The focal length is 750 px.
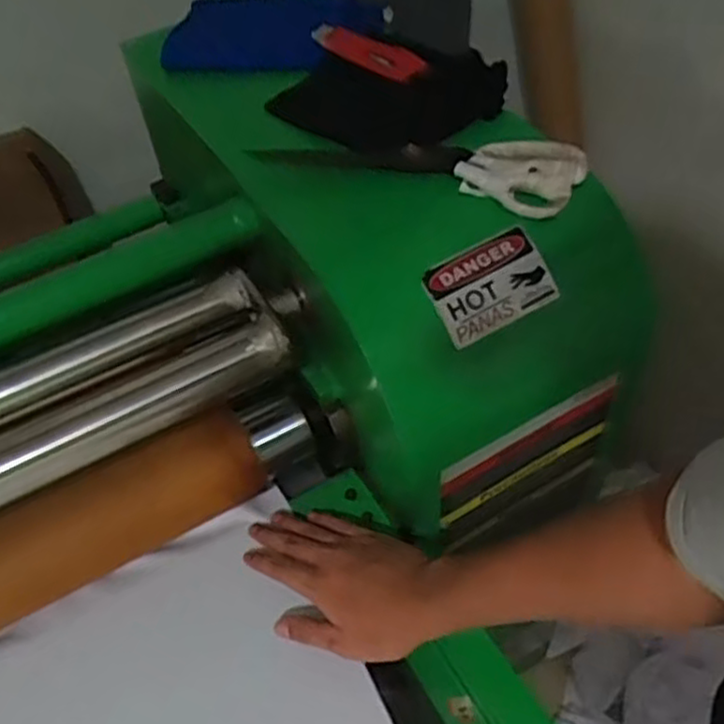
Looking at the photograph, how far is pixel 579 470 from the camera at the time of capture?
798mm

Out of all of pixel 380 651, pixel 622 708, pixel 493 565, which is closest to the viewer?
pixel 493 565

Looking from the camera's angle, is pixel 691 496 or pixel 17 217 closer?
pixel 691 496

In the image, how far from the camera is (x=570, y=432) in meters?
0.74

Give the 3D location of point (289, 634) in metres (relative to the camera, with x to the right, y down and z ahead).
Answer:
(-0.061, 0.229, 0.633)

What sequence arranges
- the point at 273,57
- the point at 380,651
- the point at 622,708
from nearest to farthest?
the point at 380,651, the point at 273,57, the point at 622,708

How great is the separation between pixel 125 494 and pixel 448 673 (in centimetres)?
32.6

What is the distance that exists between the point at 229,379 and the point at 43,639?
29.1cm

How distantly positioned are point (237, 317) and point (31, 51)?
1.06m

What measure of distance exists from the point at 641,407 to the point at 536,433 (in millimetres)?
866

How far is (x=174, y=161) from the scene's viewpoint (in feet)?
3.09

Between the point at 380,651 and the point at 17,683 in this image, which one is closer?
the point at 380,651

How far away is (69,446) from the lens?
0.62 meters

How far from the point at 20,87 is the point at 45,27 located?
0.16 meters

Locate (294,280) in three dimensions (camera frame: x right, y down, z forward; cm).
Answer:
(-6.2, -7.5, 68.6)

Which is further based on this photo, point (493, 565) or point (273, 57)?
point (273, 57)

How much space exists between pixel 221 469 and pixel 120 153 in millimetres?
1117

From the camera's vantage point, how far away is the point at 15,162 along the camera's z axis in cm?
134.6

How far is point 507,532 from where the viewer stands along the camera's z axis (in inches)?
31.55

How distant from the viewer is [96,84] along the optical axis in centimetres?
144.9

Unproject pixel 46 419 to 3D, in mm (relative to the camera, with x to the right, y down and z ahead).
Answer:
(-269, 49, 639)

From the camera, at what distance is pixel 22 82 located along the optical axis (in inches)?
57.64

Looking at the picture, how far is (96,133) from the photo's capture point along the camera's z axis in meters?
1.55
